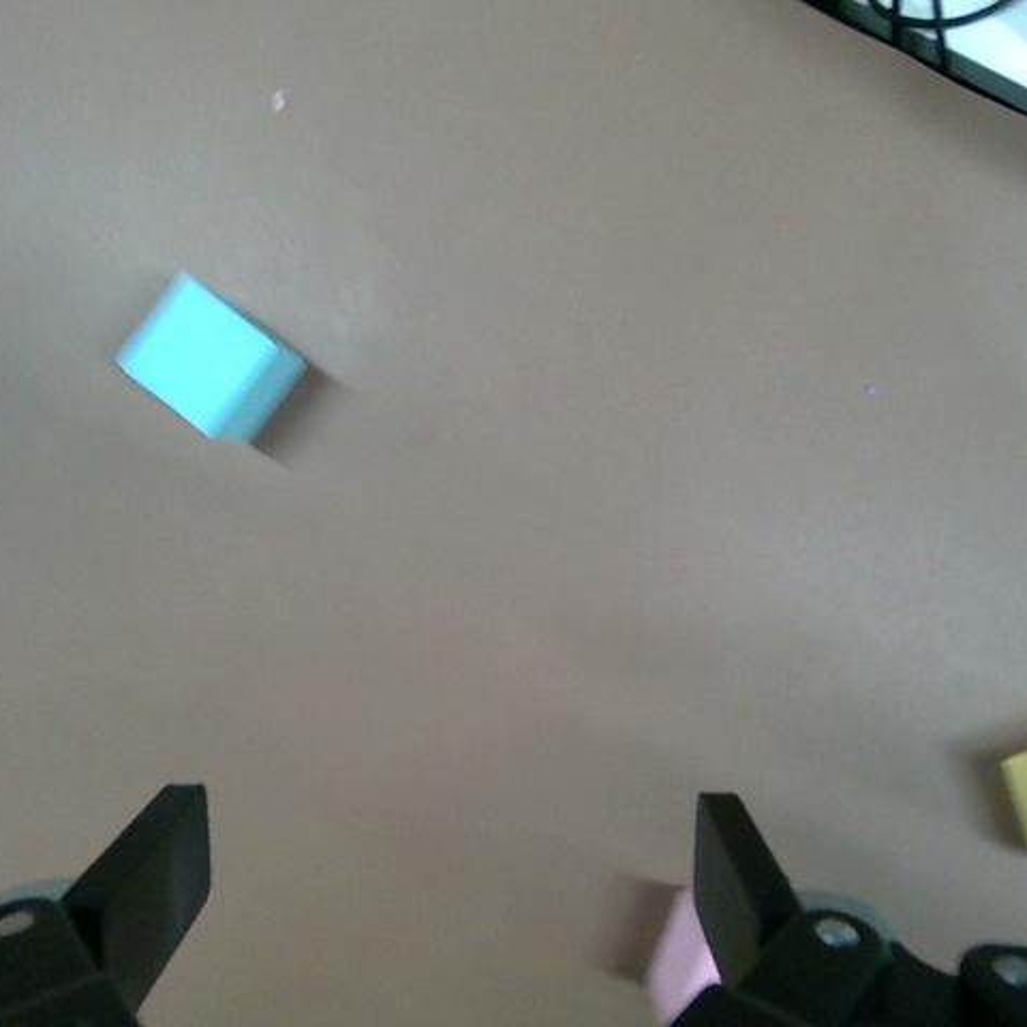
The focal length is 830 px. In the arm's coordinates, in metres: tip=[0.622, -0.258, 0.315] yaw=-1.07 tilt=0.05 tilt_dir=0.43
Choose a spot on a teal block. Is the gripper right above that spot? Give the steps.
Teal block: pixel (210, 360)
Going straight down, the gripper lands at: (487, 607)
Offset right in the image ≈ -0.137 m
Offset up in the image ≈ 0.138 m
Image right, in the arm's axes = (cos(yaw), sin(yaw)) = (cos(-1.07), sin(-1.07)) = (0.480, -0.877)
Image up, in the arm's axes = (-sin(yaw), cos(yaw)) = (0.877, 0.480)
Move = offset right × image right + offset up × image up = -0.137 × (0.480, -0.877) + 0.138 × (0.877, 0.480) = (0.055, 0.186) m
New position = tip + move = (0.622, -0.258) + (0.055, 0.186) = (0.677, -0.072) m
Length of the move = √(0.055² + 0.186²) = 0.194 m
Lined up (within 0.02 m)? 0.194 ≥ 0.02, so no
